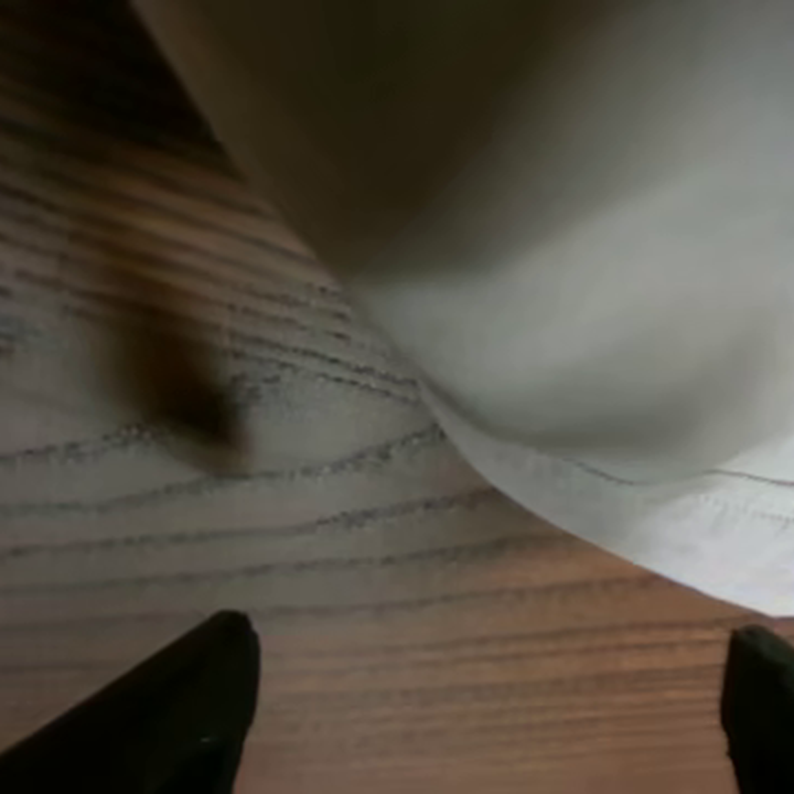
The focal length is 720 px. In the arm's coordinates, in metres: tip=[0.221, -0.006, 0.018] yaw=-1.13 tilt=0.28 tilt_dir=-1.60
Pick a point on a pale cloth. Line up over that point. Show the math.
Pale cloth: at (779, 294)
Spot straight below the gripper: (441, 494)
Gap right in the image ≈ 0.054 m
Gap up in the image ≈ 0.033 m
Image right, in the arm's axes = (cos(yaw), sin(yaw)) = (cos(-1.13), sin(-1.13)) = (0.427, -0.904)
Image up, in the arm's axes = (-sin(yaw), cos(yaw)) = (0.904, 0.427)
Move = gap right × image right + gap up × image up = 0.054 × (0.427, -0.904) + 0.033 × (0.904, 0.427) = (0.053, -0.035) m
New position = tip + move = (0.221, -0.006) + (0.053, -0.035) = (0.274, -0.041) m
Length of the move = √(0.053² + (-0.035)²) = 0.064 m
Lined up before the move (within 0.02 m)? 0.064 ≥ 0.02, so no
